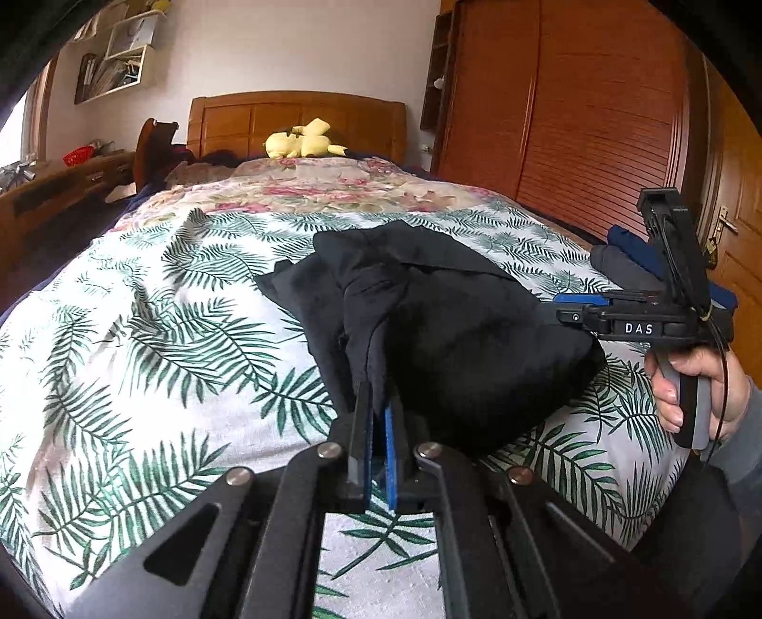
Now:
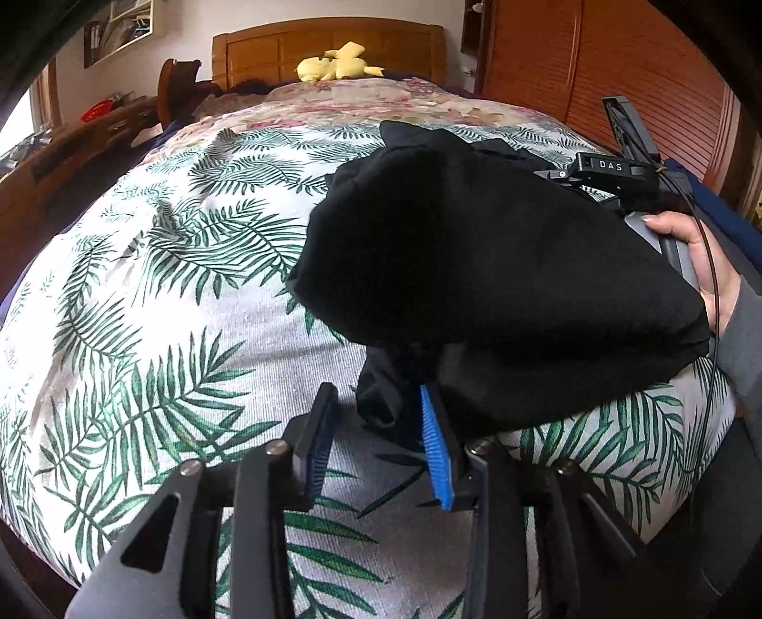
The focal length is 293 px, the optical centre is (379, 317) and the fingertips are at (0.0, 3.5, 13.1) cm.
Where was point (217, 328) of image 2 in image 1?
[205, 431]
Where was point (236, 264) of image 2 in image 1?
[213, 370]
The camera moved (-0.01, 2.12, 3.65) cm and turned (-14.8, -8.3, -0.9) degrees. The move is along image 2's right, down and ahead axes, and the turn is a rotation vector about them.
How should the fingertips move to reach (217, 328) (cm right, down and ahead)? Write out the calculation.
Same point in image 1: (205, 431)
Lens distortion: too large to triangulate
Depth ~ 13.9 cm
Right of the camera ~ -8.6 cm
Down from the camera ~ 0.6 cm
Offset = (right, down, depth) - fingertips = (-8.6, 0.6, 13.9) - (0.0, 3.5, 13.1) = (-8.6, -2.9, 0.8) cm
Would closing now pinch that exact spot? no
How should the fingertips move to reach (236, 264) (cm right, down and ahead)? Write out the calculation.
Same point in image 1: (213, 370)
Lens distortion: too large to triangulate
Depth ~ 18.5 cm
Right of the camera ~ -9.9 cm
Down from the camera ~ -3.6 cm
Offset = (right, down, depth) - fingertips = (-9.9, -3.6, 18.5) - (0.0, 3.5, 13.1) = (-9.9, -7.1, 5.4) cm
Would closing now pinch that exact spot? no
